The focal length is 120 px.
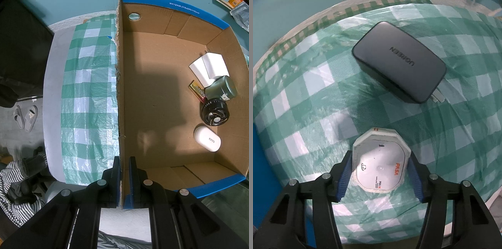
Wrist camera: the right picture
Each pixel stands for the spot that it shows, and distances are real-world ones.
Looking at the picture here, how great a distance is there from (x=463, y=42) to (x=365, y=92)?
0.477 ft

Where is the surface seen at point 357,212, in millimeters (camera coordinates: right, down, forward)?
(-31, 136, 144)

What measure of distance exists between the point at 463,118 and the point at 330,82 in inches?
6.15

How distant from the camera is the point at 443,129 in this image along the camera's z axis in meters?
0.12

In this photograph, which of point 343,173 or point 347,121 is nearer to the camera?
point 343,173

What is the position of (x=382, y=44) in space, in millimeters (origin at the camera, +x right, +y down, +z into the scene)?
(3, -57, 69)

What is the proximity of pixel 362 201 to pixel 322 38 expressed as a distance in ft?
0.70

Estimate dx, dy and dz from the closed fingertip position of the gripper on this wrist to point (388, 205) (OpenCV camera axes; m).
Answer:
(0.013, 0.080, 0.010)

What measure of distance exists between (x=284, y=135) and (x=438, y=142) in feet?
0.64

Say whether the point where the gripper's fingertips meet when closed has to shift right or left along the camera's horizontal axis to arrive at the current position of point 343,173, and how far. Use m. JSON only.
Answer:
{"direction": "left", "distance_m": 0.029}

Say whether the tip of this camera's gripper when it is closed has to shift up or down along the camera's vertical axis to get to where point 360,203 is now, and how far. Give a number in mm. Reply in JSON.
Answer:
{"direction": "down", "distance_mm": 75}

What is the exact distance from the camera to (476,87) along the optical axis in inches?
4.13

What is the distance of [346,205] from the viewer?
0.463ft

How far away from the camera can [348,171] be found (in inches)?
3.84

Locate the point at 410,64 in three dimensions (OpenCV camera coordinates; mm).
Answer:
(23, -41, 72)

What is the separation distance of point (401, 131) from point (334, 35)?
0.13 m

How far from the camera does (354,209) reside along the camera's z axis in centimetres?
14.3

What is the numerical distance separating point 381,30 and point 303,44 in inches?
4.17

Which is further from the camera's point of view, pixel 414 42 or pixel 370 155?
pixel 370 155

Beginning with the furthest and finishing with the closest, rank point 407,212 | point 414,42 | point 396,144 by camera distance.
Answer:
point 407,212
point 396,144
point 414,42

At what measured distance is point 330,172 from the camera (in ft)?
0.27

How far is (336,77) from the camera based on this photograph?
0.11 m

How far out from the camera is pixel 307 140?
0.12 metres

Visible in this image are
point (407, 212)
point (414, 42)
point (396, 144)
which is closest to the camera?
point (414, 42)

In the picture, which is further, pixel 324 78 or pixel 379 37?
pixel 324 78

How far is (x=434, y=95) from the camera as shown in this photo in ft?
0.28

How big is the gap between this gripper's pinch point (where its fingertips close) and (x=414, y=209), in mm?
110
